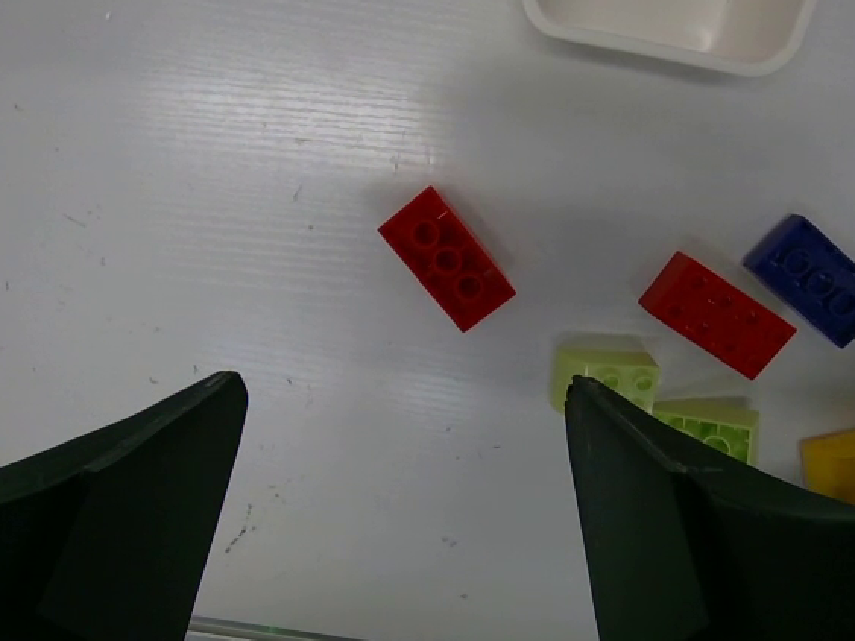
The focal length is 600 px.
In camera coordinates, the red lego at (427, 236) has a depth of 10.7 inches.
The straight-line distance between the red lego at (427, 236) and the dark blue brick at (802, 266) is 6.9 inches.
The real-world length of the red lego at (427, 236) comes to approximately 2.5 inches.
